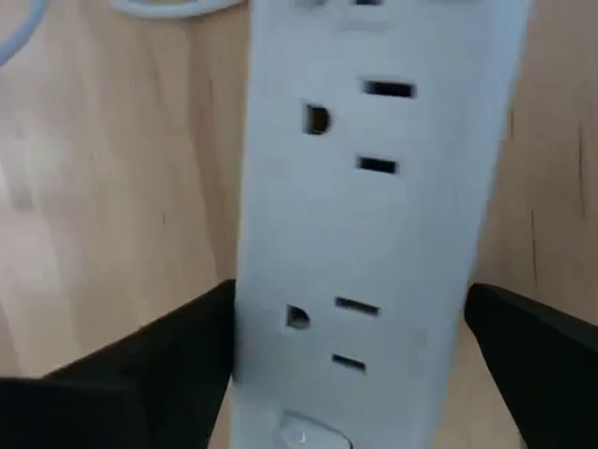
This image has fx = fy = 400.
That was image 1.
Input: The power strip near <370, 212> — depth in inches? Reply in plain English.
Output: 2.8 inches from the camera.
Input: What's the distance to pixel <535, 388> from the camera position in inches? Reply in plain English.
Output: About 2.7 inches from the camera.
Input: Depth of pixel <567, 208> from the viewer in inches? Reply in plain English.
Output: About 3.7 inches from the camera.
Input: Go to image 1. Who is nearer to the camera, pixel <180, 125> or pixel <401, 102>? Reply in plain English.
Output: Pixel <401, 102> is nearer the lens.
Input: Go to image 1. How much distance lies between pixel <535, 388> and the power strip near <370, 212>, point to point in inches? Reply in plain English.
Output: The distance is about 1.7 inches.
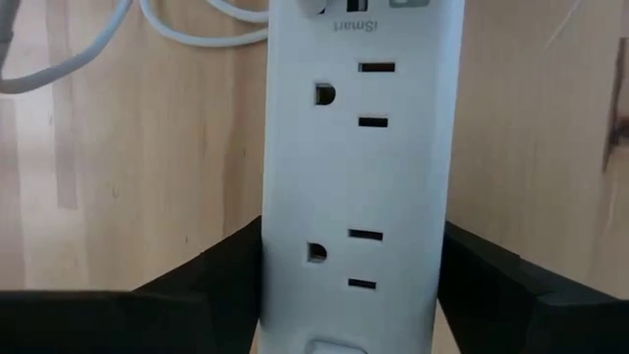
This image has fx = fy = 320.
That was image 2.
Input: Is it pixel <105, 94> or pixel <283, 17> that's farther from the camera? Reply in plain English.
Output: Pixel <105, 94> is the farther one.
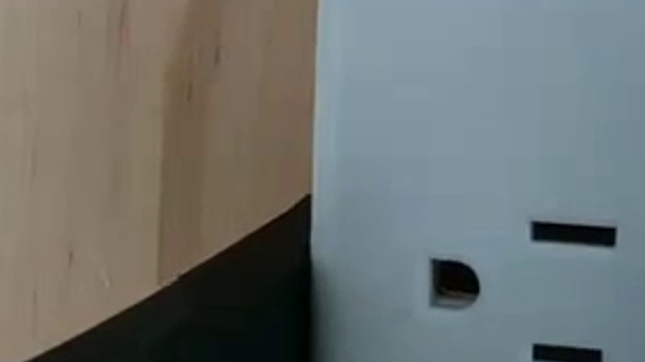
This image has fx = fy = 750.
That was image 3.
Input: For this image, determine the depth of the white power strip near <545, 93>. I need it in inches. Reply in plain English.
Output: 2.8 inches, roughly.
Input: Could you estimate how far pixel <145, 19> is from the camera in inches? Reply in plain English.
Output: Close to 5.4 inches.
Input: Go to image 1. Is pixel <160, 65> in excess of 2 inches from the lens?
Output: Yep
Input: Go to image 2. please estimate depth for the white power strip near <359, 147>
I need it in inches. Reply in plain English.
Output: Maybe 3.0 inches.
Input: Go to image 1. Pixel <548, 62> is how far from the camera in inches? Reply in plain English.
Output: It's about 3.5 inches away.
